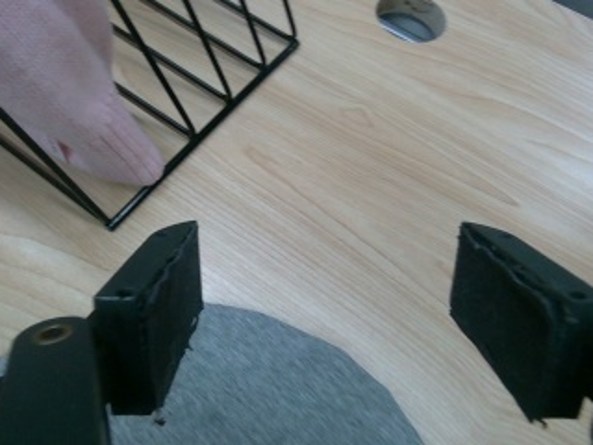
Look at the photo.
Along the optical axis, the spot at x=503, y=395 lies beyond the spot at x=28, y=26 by 0.06 m.
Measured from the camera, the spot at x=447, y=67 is 0.26 m away.
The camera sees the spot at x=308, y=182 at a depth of 0.21 m.
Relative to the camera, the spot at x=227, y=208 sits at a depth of 0.20 m.
